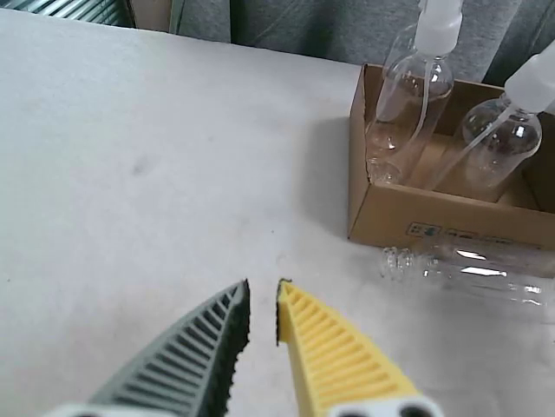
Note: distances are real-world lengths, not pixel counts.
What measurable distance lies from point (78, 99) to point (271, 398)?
0.281 meters

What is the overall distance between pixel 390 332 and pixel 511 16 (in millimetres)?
349

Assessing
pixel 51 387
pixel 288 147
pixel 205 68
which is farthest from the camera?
pixel 205 68

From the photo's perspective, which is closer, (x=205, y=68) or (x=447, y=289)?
(x=447, y=289)

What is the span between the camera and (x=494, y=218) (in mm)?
224

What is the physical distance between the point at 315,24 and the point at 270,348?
0.358 m

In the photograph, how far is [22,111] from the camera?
307 mm

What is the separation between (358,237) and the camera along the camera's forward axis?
0.253 m

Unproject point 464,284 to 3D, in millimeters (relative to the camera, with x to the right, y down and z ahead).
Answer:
(115, 46, 243)

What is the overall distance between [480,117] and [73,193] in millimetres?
251

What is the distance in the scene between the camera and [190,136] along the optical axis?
1.022 ft

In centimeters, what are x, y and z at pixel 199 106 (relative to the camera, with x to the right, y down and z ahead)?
(-7.0, -8.9, 34.1)

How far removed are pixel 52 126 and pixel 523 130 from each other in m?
0.315

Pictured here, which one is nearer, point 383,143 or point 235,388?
point 235,388

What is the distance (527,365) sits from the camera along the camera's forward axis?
0.212 meters

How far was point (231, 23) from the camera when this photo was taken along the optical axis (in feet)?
1.464

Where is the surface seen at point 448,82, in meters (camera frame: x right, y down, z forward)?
(0.101, -0.075, 0.235)

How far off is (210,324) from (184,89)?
0.989 ft

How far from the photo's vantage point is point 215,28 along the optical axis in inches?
17.02

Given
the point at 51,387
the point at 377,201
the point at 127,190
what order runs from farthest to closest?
the point at 127,190, the point at 377,201, the point at 51,387

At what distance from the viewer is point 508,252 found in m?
0.246

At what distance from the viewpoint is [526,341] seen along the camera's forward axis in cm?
22.2
